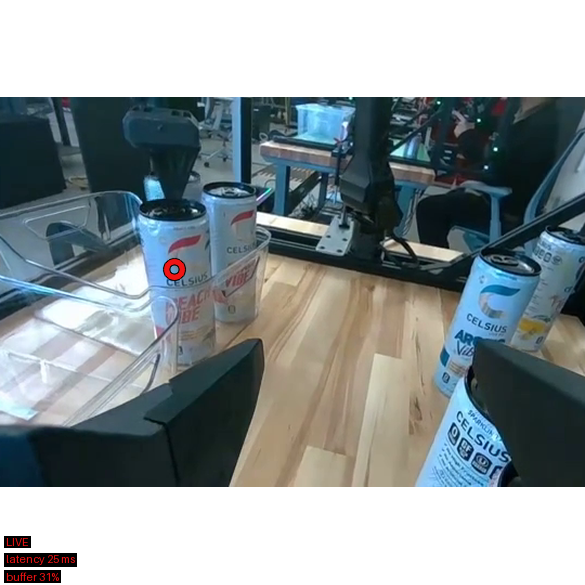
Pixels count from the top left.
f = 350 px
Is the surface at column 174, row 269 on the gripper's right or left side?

left

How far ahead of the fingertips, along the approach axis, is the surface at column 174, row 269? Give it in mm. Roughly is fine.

189 millimeters

